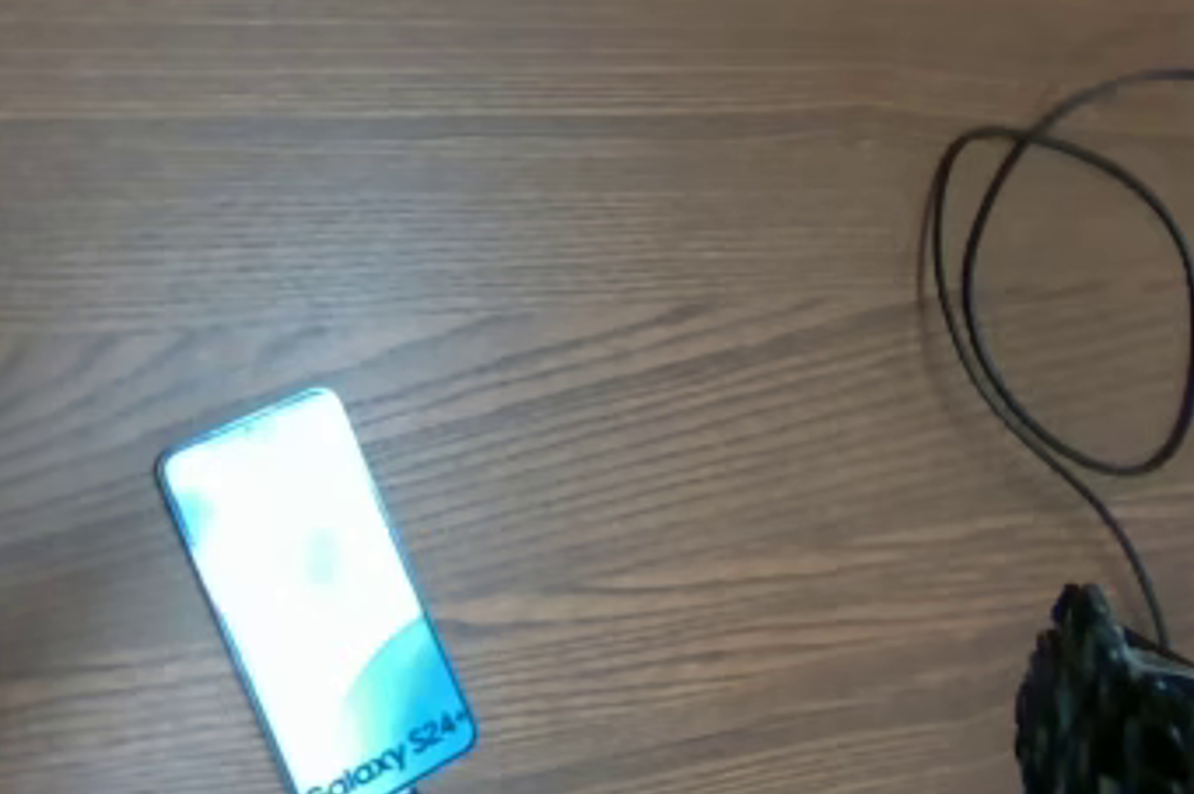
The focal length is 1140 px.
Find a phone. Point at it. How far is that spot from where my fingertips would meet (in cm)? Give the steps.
Where the fingertips would meet: at (493, 666), depth ≈ 9.5 cm
Phone: at (271, 487), depth ≈ 45.0 cm
Forward = object depth - fingertip depth = 45.0 - 9.5 = 35.5 cm
Right of the fingertips ≈ -9.1 cm
Down from the fingertips ≈ 5.5 cm
Straight-line distance = √(forward² + right² + down²) = √(35.5² + (-9.1)² + 5.5²) = 37.1 cm
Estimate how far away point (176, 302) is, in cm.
46.1
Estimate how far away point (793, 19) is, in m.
0.606
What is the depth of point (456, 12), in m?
0.535
